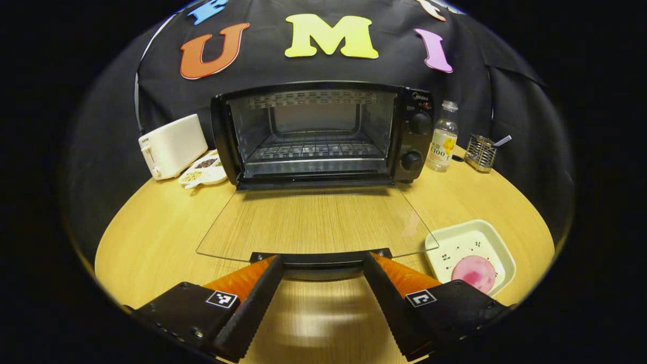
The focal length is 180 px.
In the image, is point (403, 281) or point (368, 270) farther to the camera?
point (368, 270)

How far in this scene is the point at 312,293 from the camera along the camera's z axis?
141 millimetres

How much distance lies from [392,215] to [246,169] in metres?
0.262

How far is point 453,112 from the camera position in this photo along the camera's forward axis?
274 mm

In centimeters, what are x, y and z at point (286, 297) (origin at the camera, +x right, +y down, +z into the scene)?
(-3.8, 13.3, 13.5)

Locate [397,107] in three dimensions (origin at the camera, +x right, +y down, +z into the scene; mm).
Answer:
(108, -124, 212)

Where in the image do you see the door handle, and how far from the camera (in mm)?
(321, 258), 146 mm

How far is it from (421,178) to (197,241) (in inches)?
17.04

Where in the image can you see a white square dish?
[488,242]

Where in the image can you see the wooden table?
(154, 231)

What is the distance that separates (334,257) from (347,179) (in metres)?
0.163

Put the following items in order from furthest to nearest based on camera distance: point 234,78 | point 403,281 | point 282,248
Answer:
point 234,78
point 282,248
point 403,281

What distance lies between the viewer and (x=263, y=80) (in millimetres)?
478

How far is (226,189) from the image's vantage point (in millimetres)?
309

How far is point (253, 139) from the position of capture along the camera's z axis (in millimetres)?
320

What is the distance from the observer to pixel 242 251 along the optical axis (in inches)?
7.30

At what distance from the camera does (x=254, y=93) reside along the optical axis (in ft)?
0.654

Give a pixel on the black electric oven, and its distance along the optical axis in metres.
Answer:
(315, 134), 0.407 metres

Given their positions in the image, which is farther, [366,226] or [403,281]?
[366,226]

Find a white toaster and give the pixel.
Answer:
(171, 146)

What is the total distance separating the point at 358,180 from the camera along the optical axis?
0.928 feet

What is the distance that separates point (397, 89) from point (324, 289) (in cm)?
30.1

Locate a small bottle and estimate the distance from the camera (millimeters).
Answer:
(442,142), 308 millimeters
